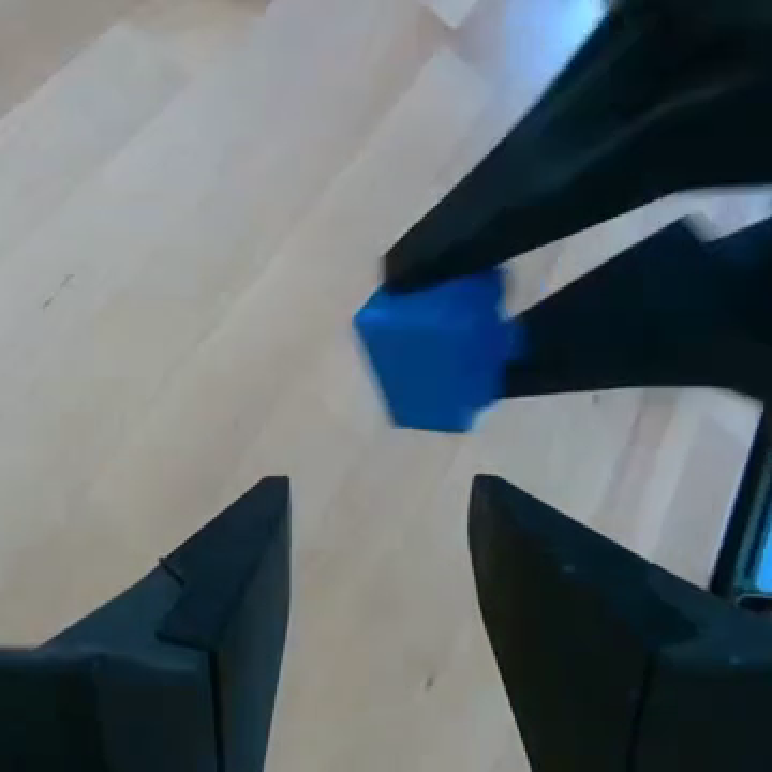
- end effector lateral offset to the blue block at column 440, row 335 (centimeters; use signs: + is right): +1.8
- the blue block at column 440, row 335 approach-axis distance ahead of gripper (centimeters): 4.5
